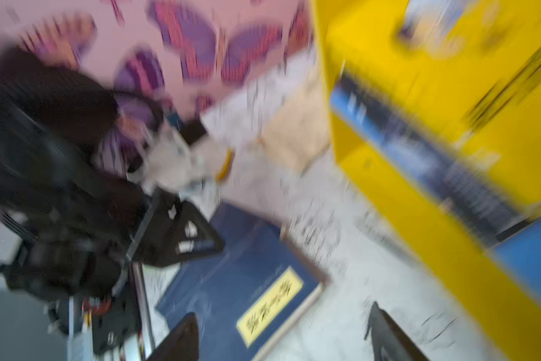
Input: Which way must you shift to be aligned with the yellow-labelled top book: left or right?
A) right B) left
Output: A) right
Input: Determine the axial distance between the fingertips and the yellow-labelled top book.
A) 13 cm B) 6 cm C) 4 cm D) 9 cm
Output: A) 13 cm
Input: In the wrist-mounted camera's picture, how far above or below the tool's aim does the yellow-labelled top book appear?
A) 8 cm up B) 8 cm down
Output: A) 8 cm up
